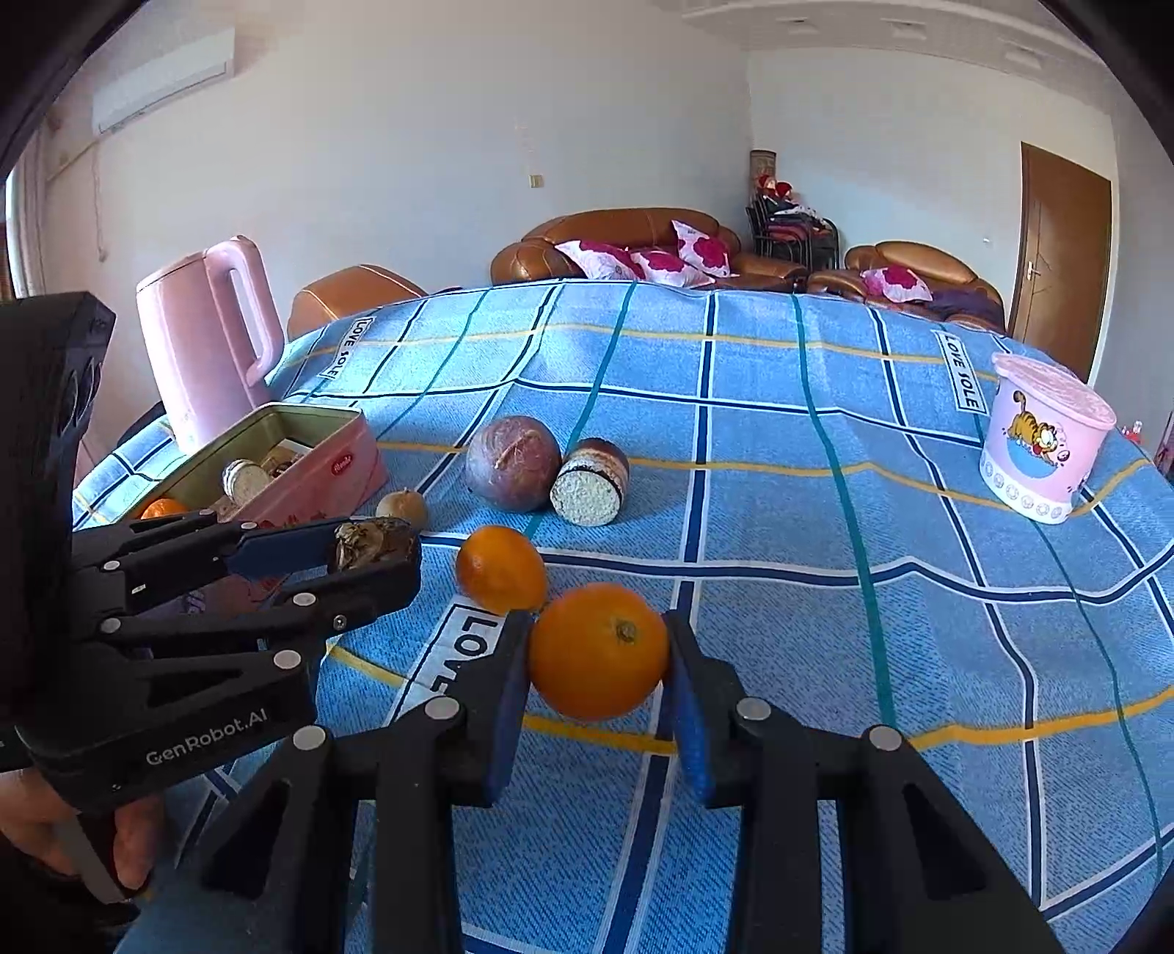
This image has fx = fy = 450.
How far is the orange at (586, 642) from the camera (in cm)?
10.4
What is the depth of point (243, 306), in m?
0.37
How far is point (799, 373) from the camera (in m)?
0.31
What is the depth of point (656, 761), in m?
0.12
